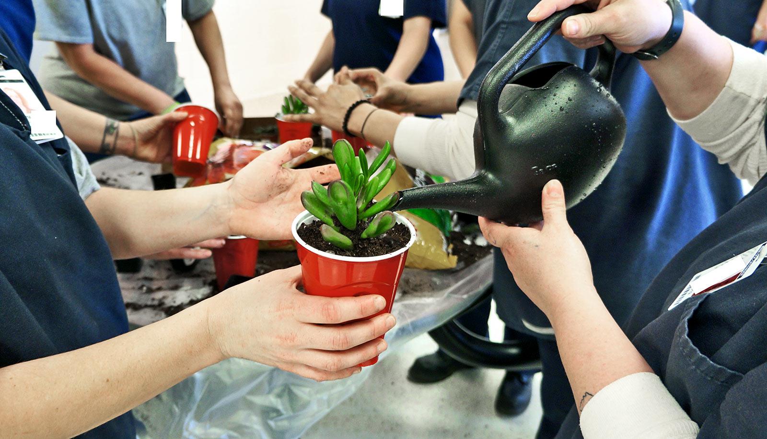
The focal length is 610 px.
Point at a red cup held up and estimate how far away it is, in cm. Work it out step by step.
Pixel: (193, 139)
Opposite edges: (186, 176), (201, 105)
Size in the image = √((201 − 186)² + (176 − 105)²) = 73 px
Real size ≈ 11.1 cm
Distance from the camera = focal length × real size / size in the image = 610 × 11.1 / 73 = 92.8 cm
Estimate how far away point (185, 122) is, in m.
0.940
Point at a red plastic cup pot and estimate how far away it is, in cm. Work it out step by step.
Pixel: (351, 270)
Opposite edges: (299, 259), (399, 281)
Size in the image = √((399 − 299)² + (281 − 259)²) = 102 px
Real size ≈ 8.9 cm
Distance from the camera = focal length × real size / size in the image = 610 × 8.9 / 102 = 53.2 cm
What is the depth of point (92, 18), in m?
1.158
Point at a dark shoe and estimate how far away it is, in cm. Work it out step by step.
Pixel: (434, 368)
Opposite edges: (407, 373), (470, 366)
Size in the image = √((470 − 407)² + (373 − 366)²) = 63 px
Real size ≈ 14.0 cm
Distance from the camera = focal length × real size / size in the image = 610 × 14.0 / 63 = 135.6 cm
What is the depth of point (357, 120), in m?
0.974
